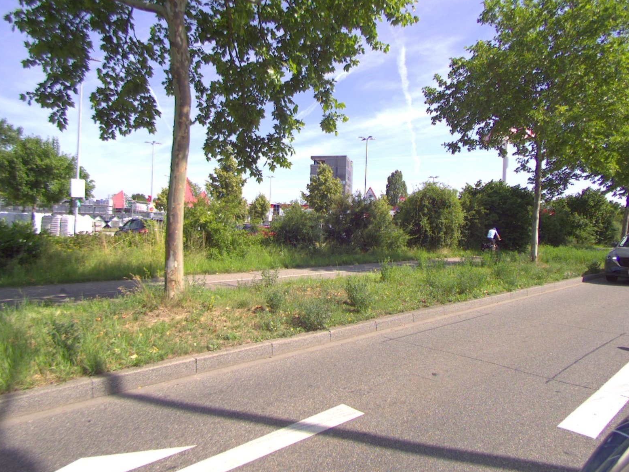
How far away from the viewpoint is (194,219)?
14.9 m

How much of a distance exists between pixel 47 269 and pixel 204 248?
186 inches

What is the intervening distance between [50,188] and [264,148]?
25969 mm

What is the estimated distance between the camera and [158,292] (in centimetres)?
610

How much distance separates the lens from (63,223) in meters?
29.4

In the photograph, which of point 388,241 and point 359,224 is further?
point 388,241

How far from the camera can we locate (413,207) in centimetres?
2342

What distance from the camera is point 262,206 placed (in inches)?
2057

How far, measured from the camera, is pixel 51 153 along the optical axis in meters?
28.1

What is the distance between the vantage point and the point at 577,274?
1320 centimetres

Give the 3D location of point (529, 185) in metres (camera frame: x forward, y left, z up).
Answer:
(30.06, -15.83, 3.59)

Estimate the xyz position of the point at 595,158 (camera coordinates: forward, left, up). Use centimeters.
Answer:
(1697, -1164, 311)

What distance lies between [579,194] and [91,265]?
51.5 metres

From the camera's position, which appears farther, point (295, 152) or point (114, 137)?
point (114, 137)

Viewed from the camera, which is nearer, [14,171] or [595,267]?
[595,267]

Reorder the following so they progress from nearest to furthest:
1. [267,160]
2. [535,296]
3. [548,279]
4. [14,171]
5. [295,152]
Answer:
[295,152]
[267,160]
[535,296]
[548,279]
[14,171]

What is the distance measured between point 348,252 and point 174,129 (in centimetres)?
1415

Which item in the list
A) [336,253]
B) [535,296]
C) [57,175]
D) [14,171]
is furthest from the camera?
[57,175]

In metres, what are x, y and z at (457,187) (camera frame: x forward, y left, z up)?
(26.25, -9.23, 3.05)

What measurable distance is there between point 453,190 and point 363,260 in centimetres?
814

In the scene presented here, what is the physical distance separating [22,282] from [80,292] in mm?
1986

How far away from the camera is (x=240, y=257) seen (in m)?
14.8

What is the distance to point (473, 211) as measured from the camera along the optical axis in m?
26.0
